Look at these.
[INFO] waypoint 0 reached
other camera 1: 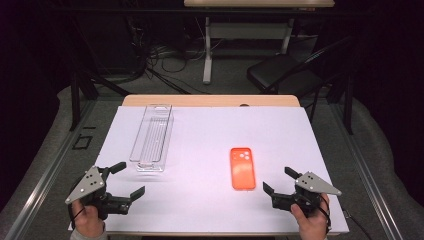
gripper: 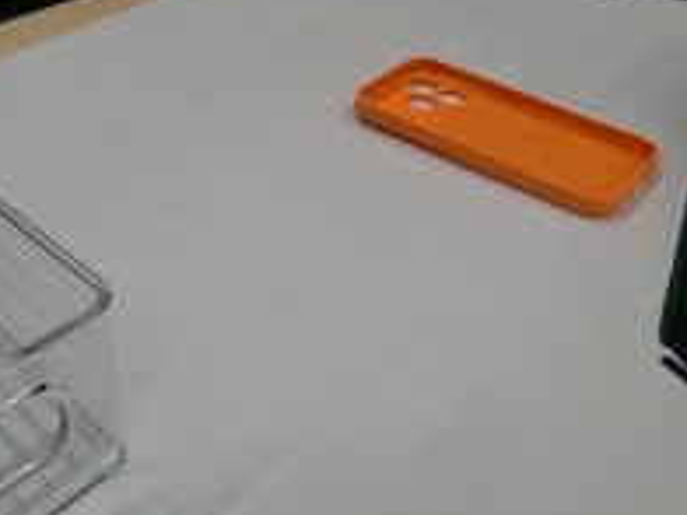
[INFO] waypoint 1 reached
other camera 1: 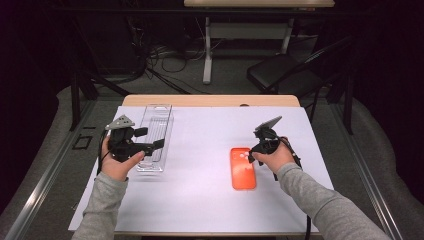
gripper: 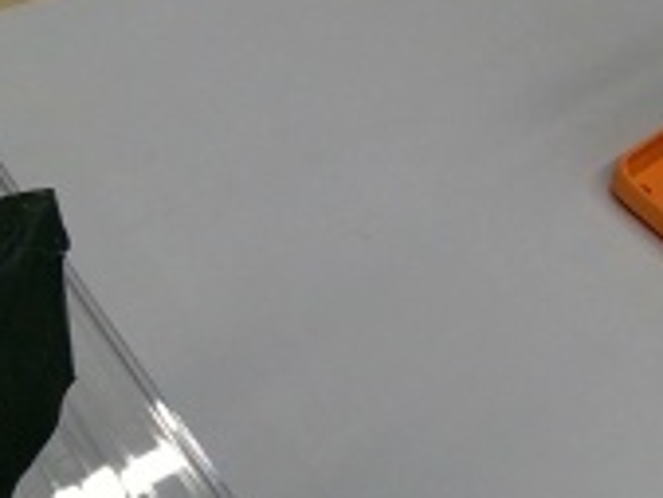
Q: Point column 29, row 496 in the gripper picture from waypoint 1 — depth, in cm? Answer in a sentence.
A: Along the camera's viewing axis, point column 29, row 496 in the gripper picture from waypoint 1 is 24.3 cm out.
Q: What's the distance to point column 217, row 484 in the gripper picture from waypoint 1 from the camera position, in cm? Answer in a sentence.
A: Point column 217, row 484 in the gripper picture from waypoint 1 sits 17.9 cm from the camera.
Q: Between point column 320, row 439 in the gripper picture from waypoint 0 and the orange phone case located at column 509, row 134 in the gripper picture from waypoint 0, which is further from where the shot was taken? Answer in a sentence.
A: Given the orange phone case located at column 509, row 134 in the gripper picture from waypoint 0 and point column 320, row 439 in the gripper picture from waypoint 0, the farther one from the lens is the orange phone case located at column 509, row 134 in the gripper picture from waypoint 0.
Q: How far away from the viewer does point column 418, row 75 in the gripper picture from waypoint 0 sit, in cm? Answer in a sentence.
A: From the lens, point column 418, row 75 in the gripper picture from waypoint 0 is about 47.4 cm away.
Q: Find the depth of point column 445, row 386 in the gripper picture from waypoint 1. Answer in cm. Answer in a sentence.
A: In camera coordinates, point column 445, row 386 in the gripper picture from waypoint 1 has a depth of 28.9 cm.
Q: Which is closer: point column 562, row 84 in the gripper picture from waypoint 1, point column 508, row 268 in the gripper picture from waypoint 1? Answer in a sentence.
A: In the depth comparison of point column 562, row 84 in the gripper picture from waypoint 1 and point column 508, row 268 in the gripper picture from waypoint 1, the closer one is point column 508, row 268 in the gripper picture from waypoint 1.
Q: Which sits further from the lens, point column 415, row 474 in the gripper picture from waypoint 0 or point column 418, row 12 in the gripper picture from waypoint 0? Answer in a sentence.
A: Between point column 418, row 12 in the gripper picture from waypoint 0 and point column 415, row 474 in the gripper picture from waypoint 0, the greater distance from the camera belongs to point column 418, row 12 in the gripper picture from waypoint 0.
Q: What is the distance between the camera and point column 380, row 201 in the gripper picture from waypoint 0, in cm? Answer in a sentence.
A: The depth of point column 380, row 201 in the gripper picture from waypoint 0 is 37.8 cm.
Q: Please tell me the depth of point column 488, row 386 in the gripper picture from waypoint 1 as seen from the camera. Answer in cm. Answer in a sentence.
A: The distance from the camera to point column 488, row 386 in the gripper picture from waypoint 1 is 29.2 cm.
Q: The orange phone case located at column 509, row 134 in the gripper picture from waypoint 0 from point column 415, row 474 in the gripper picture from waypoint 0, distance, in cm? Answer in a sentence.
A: The direct distance between the orange phone case located at column 509, row 134 in the gripper picture from waypoint 0 and point column 415, row 474 in the gripper picture from waypoint 0 works out to 23.1 cm.
